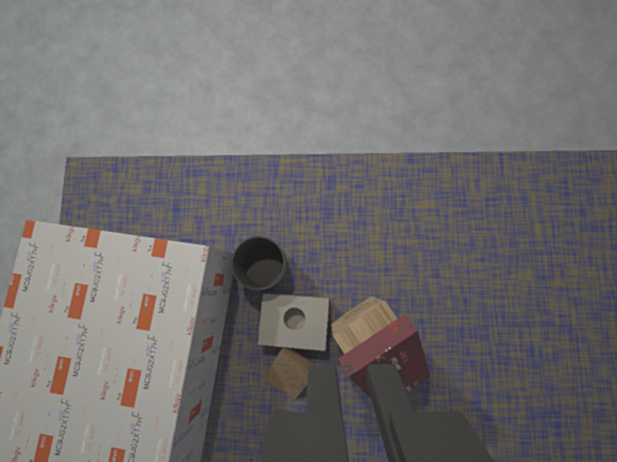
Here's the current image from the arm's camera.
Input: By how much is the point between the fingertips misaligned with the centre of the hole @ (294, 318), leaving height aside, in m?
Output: 0.05
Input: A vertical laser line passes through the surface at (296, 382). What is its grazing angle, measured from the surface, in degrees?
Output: 47
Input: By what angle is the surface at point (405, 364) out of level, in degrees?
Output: 57
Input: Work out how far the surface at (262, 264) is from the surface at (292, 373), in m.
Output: 0.12
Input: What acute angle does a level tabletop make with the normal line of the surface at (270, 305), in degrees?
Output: 90
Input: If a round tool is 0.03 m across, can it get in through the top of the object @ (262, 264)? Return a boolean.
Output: true
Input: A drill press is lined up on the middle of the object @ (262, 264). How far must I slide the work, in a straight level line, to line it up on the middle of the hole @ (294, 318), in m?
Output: 0.07
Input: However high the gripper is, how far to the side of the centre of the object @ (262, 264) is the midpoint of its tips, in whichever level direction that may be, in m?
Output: 0.10
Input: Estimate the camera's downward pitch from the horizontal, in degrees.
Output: 81
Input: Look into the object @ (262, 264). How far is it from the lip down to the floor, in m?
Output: 0.04
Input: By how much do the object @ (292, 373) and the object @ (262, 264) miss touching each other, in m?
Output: 0.07
